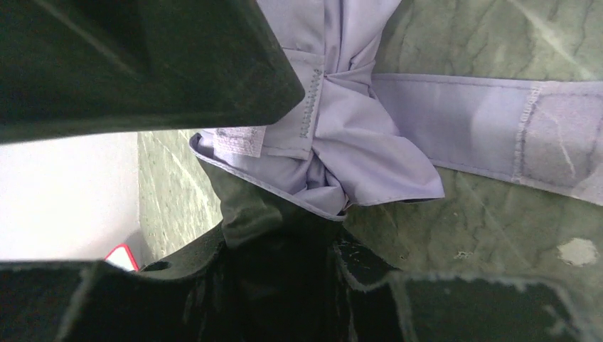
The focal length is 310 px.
Depth to the spot at pixel (583, 233), please.
Approx. 7.7 centimetres.
Depth to the Velcro strap seen at (498, 125), please.
Approx. 8.8 centimetres.
Depth to the spot at pixel (250, 63), please.
Approx. 6.4 centimetres.
Depth to the spot at pixel (391, 154), please.
Approx. 9.6 centimetres.
Depth to the spot at pixel (191, 100), please.
Approx. 6.1 centimetres.
Depth to the spot at pixel (449, 139), please.
Approx. 10.0 centimetres.
Tell me the distance from the viewpoint to the spot at pixel (308, 105).
Approx. 8.8 centimetres.
